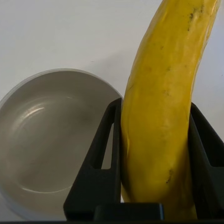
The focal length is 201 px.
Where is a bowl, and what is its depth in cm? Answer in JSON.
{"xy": [3, 102], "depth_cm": 12.9}
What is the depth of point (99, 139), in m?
0.09
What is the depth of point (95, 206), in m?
0.06
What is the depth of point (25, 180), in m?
0.17
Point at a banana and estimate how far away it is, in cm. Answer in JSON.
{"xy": [164, 102], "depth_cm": 8.1}
